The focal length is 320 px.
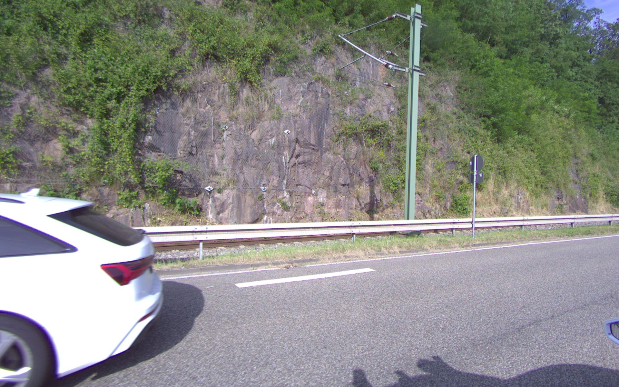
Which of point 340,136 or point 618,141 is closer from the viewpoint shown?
point 340,136

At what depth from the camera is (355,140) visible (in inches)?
704

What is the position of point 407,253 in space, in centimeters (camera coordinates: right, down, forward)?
(243, 140, 803)

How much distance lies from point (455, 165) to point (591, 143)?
3077cm

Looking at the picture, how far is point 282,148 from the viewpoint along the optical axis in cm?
1565

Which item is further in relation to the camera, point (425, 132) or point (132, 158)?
point (425, 132)

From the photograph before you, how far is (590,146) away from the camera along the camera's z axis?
37.8 metres

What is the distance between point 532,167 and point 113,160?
32925 millimetres

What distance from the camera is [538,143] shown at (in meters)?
30.9

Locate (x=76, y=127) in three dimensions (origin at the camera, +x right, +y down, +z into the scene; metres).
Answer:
(-8.77, -2.44, 11.82)

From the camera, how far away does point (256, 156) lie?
14810mm

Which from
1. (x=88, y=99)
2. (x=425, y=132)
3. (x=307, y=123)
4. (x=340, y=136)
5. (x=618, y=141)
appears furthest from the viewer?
(x=618, y=141)

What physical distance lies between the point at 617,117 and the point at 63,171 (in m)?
78.5

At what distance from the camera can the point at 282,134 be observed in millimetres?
15600

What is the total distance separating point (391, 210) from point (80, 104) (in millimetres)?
15755

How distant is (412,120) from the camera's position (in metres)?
10.5

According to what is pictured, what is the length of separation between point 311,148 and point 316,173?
1.30 m

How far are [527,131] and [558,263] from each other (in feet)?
96.6

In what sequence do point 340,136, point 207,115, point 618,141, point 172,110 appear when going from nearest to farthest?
1. point 172,110
2. point 207,115
3. point 340,136
4. point 618,141

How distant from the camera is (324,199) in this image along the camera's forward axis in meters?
16.8

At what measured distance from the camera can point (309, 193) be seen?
16.5 meters

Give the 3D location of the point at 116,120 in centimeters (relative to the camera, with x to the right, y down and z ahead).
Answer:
(-718, -265, 1168)

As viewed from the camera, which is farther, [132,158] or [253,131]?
[253,131]
